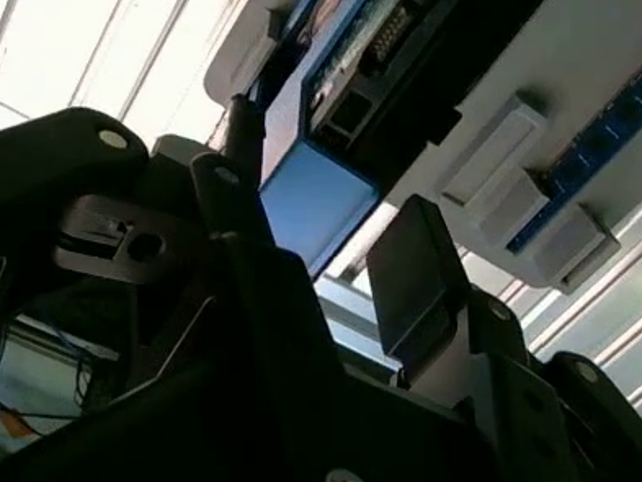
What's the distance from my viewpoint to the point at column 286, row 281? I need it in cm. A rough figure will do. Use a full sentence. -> The range from the camera to the point at column 286, row 281 is 9 centimeters.
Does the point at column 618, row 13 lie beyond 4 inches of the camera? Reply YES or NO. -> YES
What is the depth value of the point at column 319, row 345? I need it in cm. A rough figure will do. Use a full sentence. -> Looking through the camera, the point at column 319, row 345 is about 8 centimeters away.
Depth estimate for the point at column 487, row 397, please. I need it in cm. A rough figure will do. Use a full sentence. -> Along the camera's viewing axis, the point at column 487, row 397 is 9 centimeters out.
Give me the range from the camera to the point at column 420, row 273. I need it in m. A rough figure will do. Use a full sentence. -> In camera coordinates, the point at column 420, row 273 has a depth of 0.14 meters.
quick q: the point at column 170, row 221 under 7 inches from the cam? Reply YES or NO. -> YES
